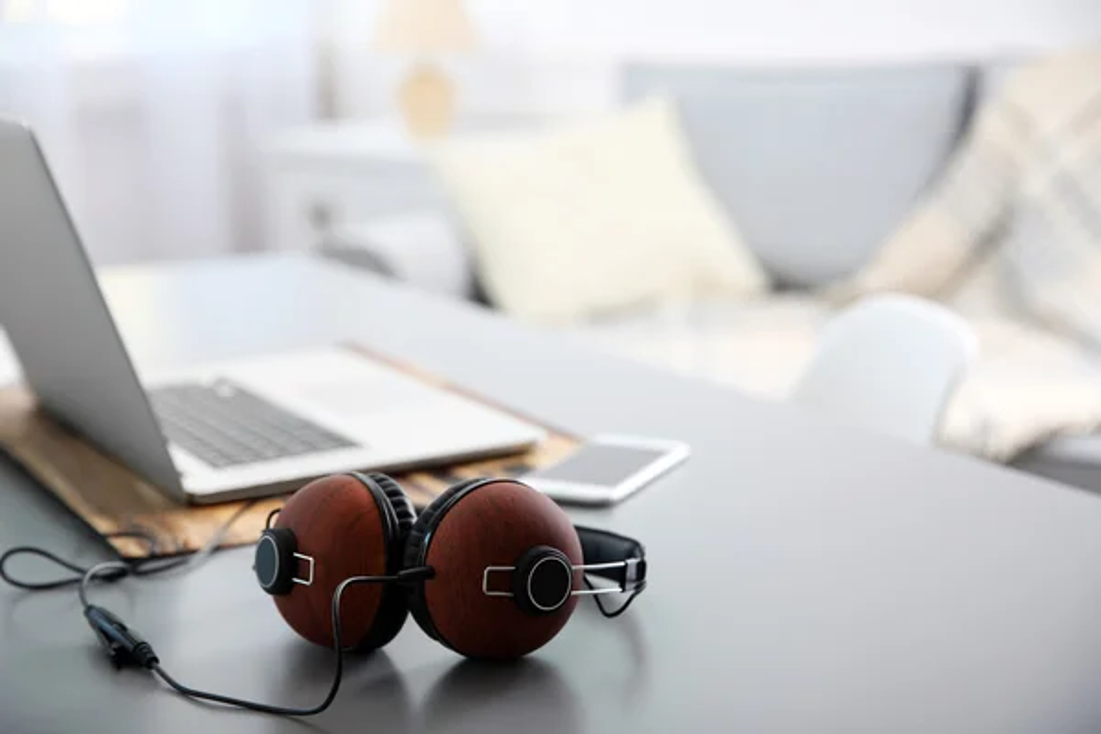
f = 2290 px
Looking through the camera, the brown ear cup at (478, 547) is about 1.0 m away.
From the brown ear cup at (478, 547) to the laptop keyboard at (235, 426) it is 0.4 m.
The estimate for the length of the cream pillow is 0.4 m.
